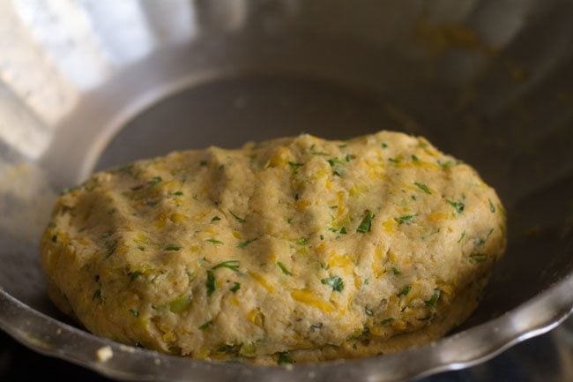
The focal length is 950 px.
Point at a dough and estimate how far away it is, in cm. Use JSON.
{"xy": [278, 248], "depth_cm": 32.7}
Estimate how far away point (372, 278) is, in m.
0.331
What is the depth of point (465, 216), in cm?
34.7
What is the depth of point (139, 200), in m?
0.359
